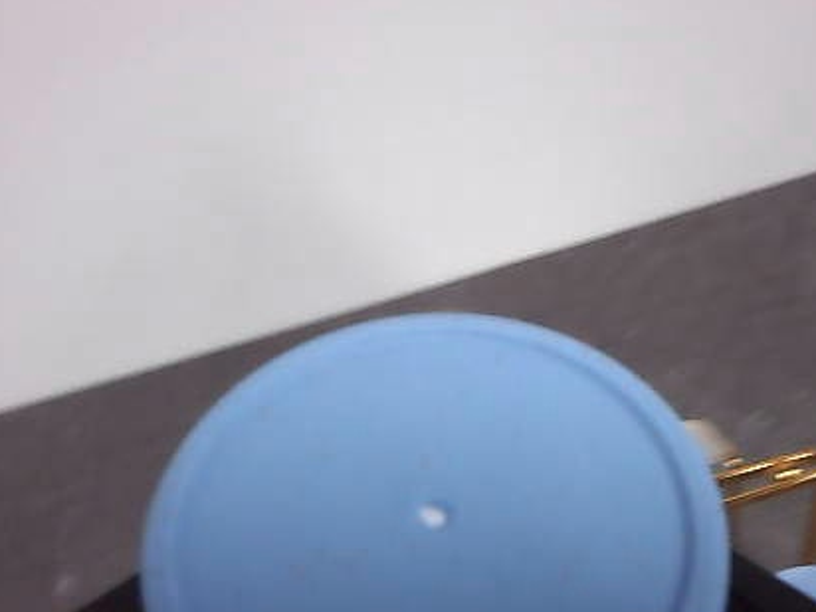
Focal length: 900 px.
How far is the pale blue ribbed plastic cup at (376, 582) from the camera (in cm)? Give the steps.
True size ≈ 5.5 cm
Opposite edges: (143, 582), (725, 582)
Size in the image = 725 - 143 = 582 px
Distance from the camera = focal length × true size / size in the image = 900 × 5.5 / 582 = 8.5 cm
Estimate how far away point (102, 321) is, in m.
0.689
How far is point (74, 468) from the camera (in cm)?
65.5
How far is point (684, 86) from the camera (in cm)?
72.1
